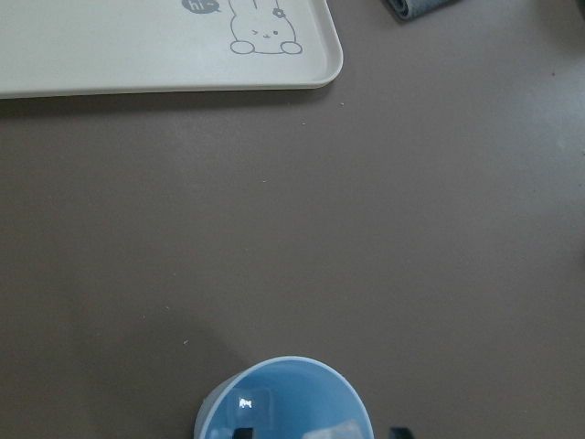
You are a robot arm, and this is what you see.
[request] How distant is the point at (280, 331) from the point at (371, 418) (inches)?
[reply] About 3.2 inches
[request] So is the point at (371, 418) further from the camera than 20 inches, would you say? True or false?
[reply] False
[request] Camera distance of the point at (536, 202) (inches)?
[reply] About 15.2 inches
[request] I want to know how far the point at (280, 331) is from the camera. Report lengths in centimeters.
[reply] About 26.8 centimeters
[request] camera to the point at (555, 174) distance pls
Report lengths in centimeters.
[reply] About 40.7 centimeters
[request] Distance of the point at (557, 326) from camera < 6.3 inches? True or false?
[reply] False
